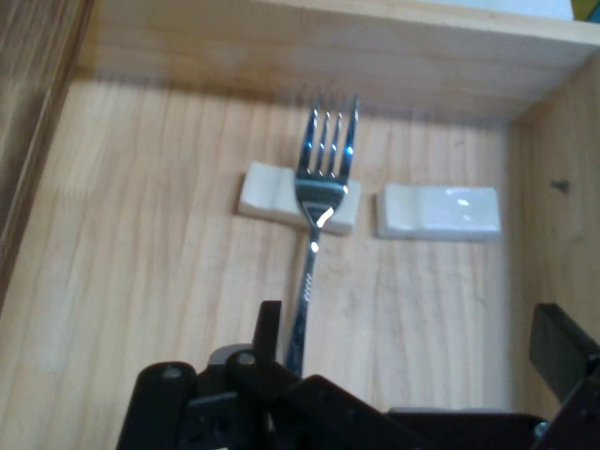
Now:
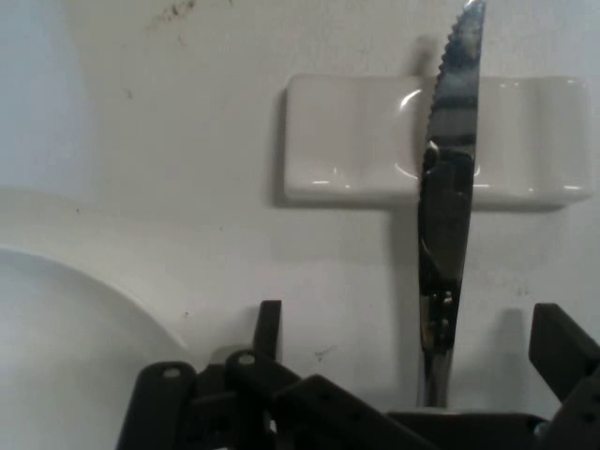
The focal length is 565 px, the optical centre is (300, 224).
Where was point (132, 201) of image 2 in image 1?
out of view
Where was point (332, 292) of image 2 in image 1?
out of view
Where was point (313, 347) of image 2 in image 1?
out of view
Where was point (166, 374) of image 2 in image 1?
on the gripper
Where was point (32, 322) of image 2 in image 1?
out of view
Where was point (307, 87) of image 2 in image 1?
out of view
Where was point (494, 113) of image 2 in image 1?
out of view
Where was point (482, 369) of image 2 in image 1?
out of view
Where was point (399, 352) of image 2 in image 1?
out of view
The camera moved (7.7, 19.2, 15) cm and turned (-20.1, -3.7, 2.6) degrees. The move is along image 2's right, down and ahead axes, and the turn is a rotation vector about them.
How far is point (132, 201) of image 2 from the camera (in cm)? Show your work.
Same point in image 1: out of view, so can't triangulate
Depth: about 20.9 cm
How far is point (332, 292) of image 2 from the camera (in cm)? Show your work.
Same point in image 1: out of view, so can't triangulate
Depth: about 20.8 cm
